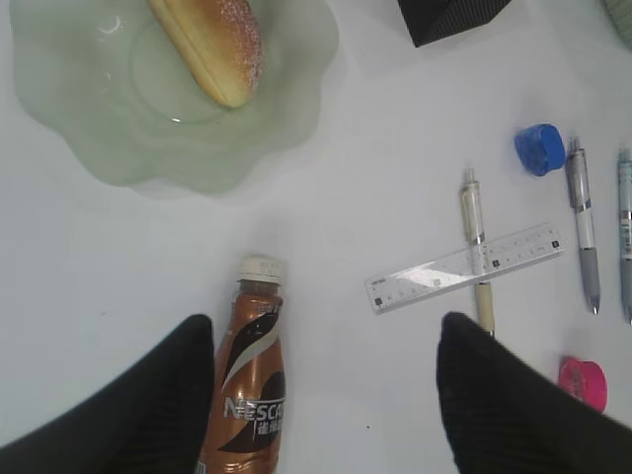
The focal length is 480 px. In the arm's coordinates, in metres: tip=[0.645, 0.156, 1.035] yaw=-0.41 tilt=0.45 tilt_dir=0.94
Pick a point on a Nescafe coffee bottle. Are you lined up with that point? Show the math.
Nescafe coffee bottle: at (249, 379)
Going straight down, the gripper lands at: (284, 282)
Error right in the image ≈ -0.025 m
Error up in the image ≈ -0.061 m
Image right, in the arm's axes = (cos(yaw), sin(yaw)) = (cos(-0.41), sin(-0.41)) = (0.917, -0.399)
Image up, in the arm's axes = (-sin(yaw), cos(yaw)) = (0.399, 0.917)
Move = error right × image right + error up × image up = -0.025 × (0.917, -0.399) + (-0.061) × (0.399, 0.917) = (-0.047, -0.046) m
Target = tip + move = (0.645, 0.156) + (-0.047, -0.046) = (0.598, 0.110) m
Distance to move = √((-0.047)² + (-0.046)²) = 0.066 m
Lined up (within 0.02 m)? 0.066 ≥ 0.02, so no
